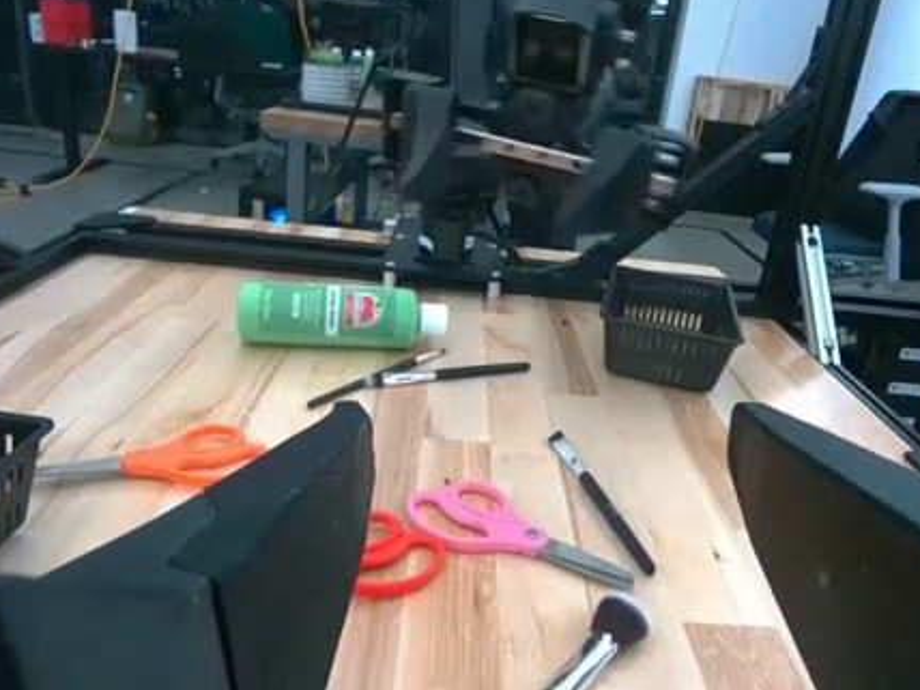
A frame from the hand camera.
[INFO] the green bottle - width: 5 centimeters
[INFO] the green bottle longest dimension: 16 centimeters
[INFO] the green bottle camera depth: 53 centimeters
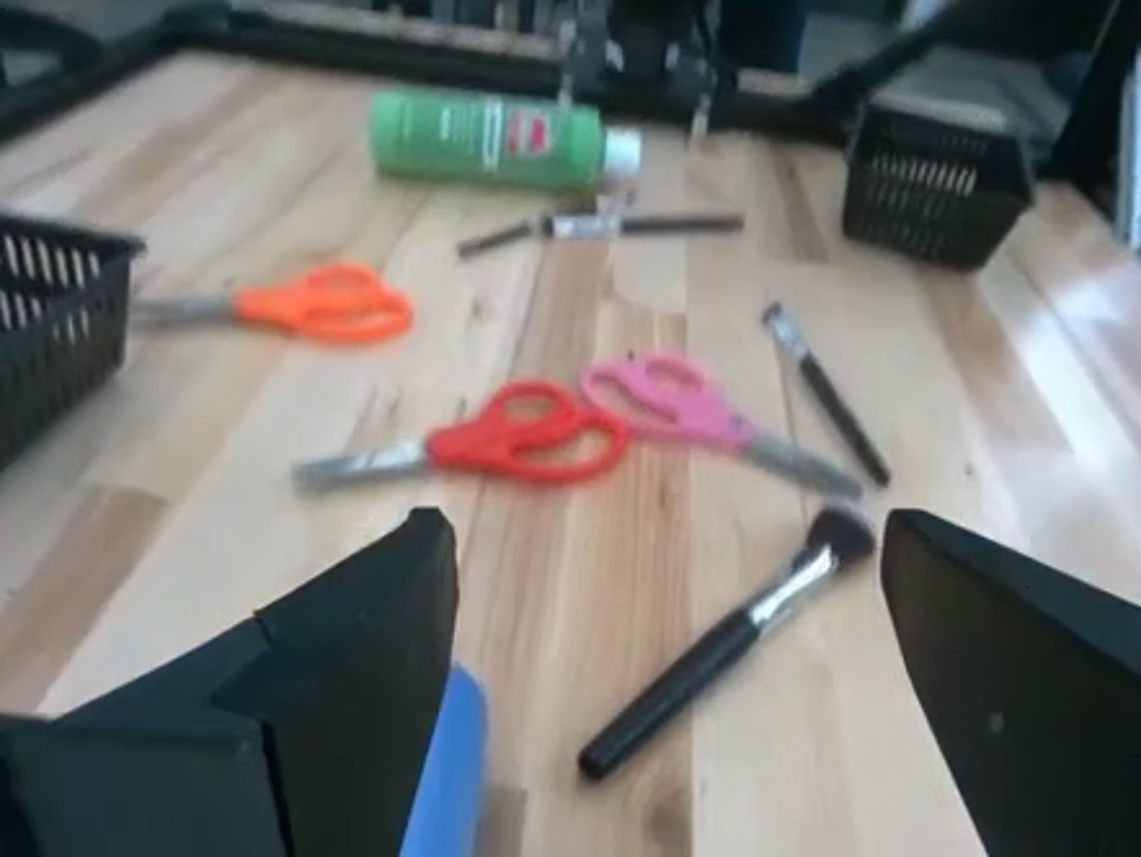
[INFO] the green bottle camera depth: 49 centimeters
